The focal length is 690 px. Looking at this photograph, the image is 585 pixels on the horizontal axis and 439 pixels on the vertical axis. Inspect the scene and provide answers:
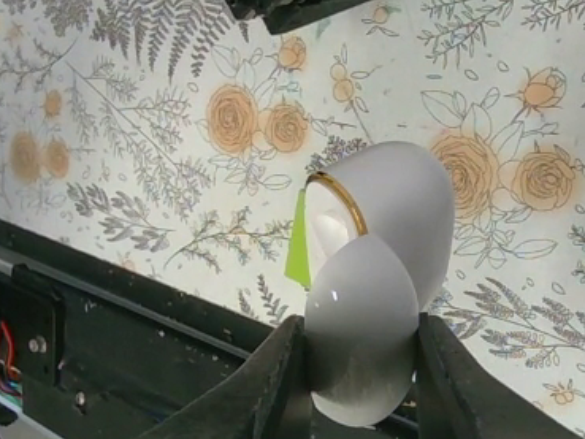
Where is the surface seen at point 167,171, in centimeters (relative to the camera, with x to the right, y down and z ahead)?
(-7.8, -3.0, 44.6)

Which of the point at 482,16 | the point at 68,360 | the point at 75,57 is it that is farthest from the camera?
the point at 68,360

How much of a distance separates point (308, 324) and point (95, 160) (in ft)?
1.273

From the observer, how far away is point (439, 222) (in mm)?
146

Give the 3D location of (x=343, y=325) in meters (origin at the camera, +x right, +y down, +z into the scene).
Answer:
(0.010, 0.020, 0.126)

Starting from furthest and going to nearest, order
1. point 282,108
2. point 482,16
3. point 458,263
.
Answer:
point 282,108
point 458,263
point 482,16

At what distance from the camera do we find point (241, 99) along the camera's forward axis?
39.9cm

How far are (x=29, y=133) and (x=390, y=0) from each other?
32.0 cm

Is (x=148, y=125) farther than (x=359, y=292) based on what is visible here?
Yes

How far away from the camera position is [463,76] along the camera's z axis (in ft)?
1.026

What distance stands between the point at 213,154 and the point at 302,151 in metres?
0.067

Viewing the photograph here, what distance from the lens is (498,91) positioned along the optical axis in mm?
302

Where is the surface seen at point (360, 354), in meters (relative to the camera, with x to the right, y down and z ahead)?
(0.013, 0.025, 0.127)

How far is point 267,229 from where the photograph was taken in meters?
0.398

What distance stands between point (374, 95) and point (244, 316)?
159 mm

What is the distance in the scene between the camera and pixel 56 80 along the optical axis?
508 millimetres

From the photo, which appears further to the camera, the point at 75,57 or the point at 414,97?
the point at 75,57

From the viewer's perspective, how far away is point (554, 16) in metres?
0.284

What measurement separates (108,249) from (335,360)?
388mm

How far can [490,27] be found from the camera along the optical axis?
0.992 ft

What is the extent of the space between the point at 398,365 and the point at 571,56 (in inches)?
8.03

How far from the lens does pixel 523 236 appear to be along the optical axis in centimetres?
30.2

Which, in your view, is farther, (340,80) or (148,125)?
(148,125)
